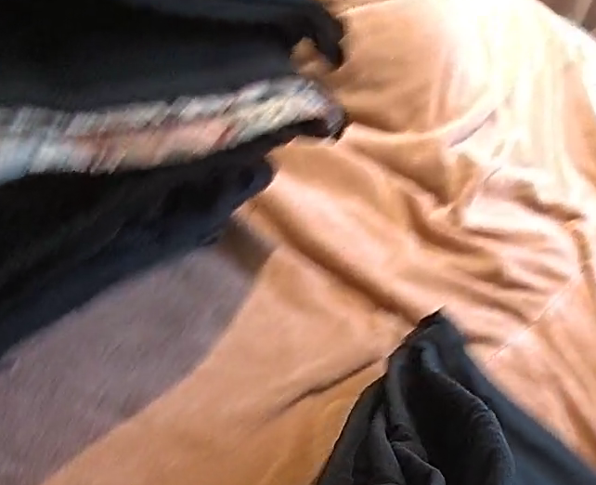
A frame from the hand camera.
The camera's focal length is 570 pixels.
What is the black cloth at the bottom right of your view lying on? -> The orange fabric
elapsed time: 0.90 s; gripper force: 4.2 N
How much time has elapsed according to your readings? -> 0.90 s
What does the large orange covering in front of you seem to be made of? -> It seems to be made of soft, wrinkled fabric.
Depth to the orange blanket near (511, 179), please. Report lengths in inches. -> 19.1
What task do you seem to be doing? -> Handling clothes or fabric items
